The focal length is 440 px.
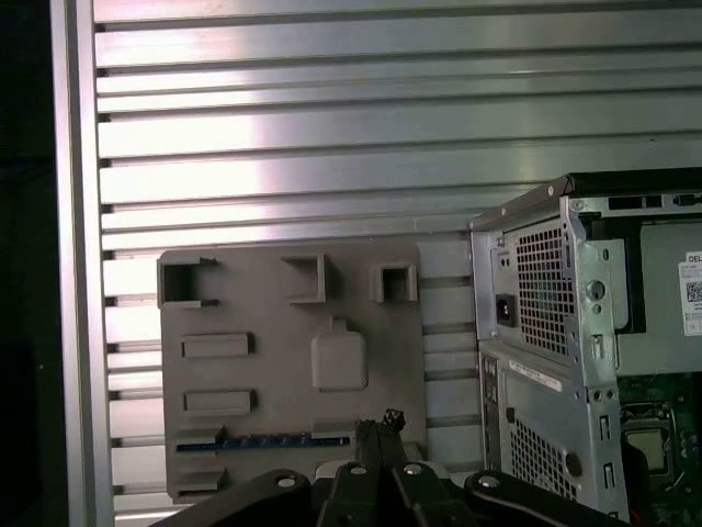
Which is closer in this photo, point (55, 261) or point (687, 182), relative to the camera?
point (687, 182)

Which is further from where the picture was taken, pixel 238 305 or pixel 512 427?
pixel 238 305

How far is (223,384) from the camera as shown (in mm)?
361

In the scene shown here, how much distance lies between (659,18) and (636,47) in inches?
1.33

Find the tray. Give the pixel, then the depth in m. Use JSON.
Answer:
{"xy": [251, 296], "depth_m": 0.365}

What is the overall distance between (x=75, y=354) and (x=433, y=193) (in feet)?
1.105

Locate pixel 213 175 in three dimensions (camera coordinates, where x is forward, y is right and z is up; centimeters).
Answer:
(37.5, -11.7, 8.2)

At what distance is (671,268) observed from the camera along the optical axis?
0.219 m

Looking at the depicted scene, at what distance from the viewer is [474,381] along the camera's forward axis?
1.221 ft

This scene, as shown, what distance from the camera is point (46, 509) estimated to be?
1152mm

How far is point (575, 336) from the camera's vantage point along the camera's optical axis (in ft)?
0.685

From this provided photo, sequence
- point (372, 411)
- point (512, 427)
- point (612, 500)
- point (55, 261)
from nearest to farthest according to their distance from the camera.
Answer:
1. point (612, 500)
2. point (512, 427)
3. point (372, 411)
4. point (55, 261)

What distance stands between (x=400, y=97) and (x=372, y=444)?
31.6cm

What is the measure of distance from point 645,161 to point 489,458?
29.2 cm

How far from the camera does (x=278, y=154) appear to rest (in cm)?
37.6

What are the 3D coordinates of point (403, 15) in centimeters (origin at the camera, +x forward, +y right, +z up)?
(38.1, 4.8, 22.4)

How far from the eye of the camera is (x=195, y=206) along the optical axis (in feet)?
1.227

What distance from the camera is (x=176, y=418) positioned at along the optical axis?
359mm
